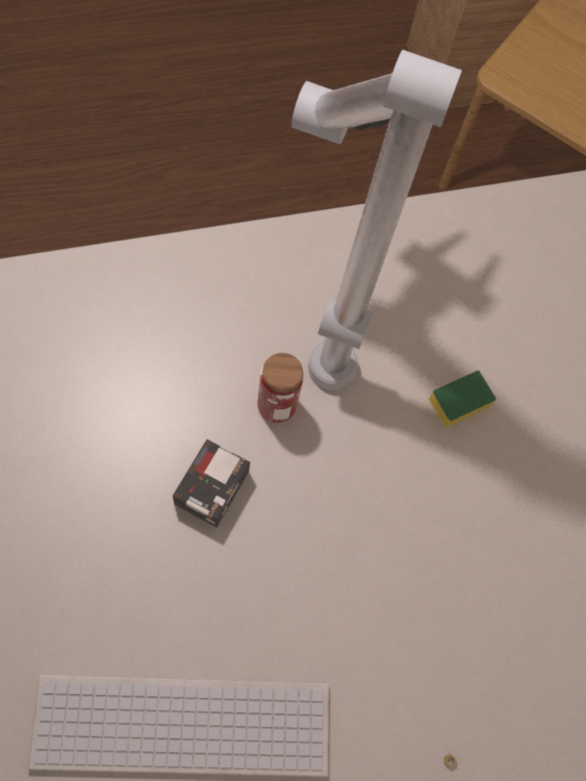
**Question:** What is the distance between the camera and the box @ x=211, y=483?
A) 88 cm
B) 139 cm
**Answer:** B

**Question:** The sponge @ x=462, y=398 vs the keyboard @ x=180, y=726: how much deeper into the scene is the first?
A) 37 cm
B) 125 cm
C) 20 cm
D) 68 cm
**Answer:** C

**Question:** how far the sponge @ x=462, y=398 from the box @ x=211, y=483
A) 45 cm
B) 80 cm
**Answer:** A

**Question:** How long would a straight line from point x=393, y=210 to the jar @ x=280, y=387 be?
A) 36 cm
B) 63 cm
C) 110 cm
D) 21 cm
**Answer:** A

